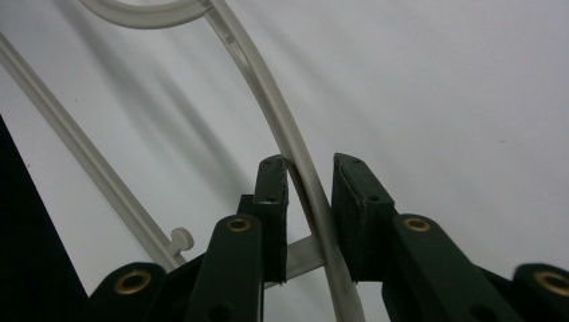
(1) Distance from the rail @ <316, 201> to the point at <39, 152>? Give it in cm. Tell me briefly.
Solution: They're about 20.2 cm apart.
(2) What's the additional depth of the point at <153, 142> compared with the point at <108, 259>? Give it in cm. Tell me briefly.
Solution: About 2.9 cm further away.
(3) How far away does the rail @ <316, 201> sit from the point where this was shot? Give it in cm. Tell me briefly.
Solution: It's 10.5 cm away.
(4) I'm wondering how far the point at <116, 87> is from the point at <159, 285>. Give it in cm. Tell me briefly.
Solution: approx 20.6 cm
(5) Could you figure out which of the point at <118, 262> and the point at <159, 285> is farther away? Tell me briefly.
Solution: That's the point at <118, 262>.
